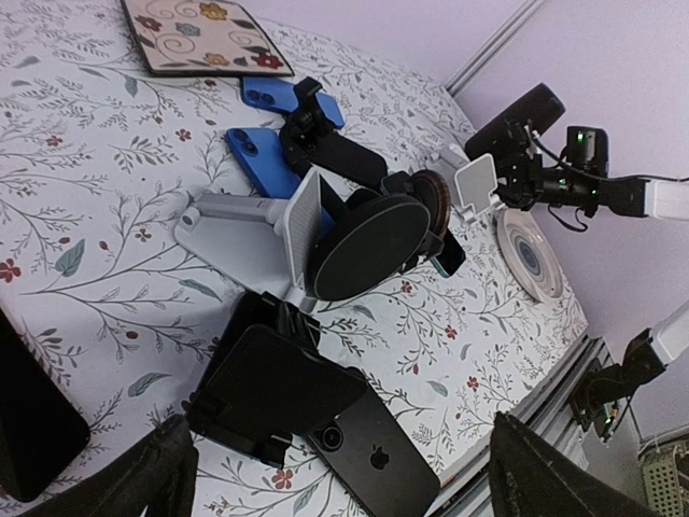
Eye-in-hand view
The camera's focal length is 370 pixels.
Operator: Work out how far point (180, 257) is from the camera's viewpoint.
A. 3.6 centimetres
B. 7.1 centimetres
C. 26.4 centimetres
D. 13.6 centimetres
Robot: C.
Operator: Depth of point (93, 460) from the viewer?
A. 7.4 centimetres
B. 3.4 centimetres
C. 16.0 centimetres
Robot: C.
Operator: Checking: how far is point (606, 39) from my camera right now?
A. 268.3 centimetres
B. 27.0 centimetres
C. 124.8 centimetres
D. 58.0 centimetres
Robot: D.
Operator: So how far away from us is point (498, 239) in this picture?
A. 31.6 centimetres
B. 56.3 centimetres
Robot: B.
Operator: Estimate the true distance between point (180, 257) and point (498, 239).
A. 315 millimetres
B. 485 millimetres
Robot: B.
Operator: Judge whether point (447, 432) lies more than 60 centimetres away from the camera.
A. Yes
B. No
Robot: B.
